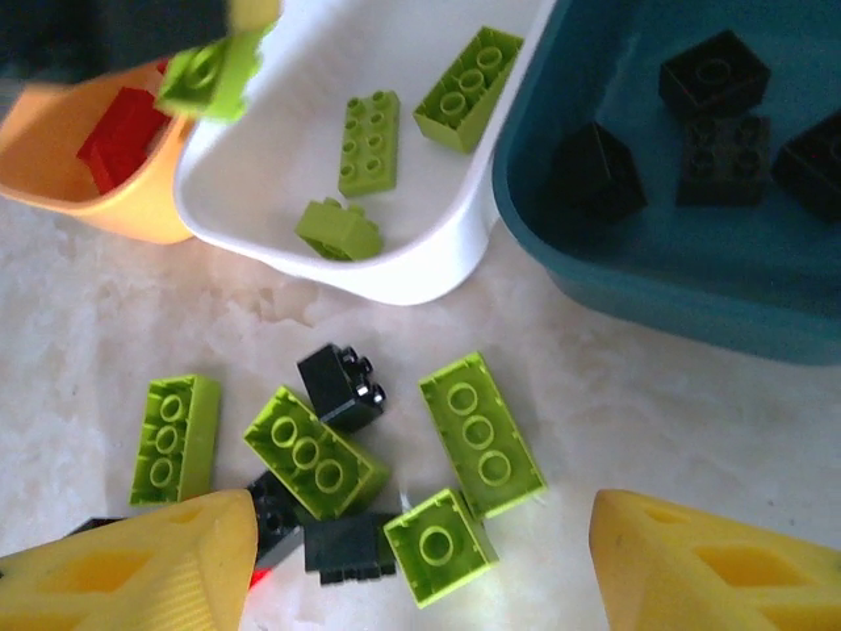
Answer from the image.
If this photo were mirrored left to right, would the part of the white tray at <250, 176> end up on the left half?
no
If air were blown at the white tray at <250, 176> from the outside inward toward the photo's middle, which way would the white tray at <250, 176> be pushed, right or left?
right
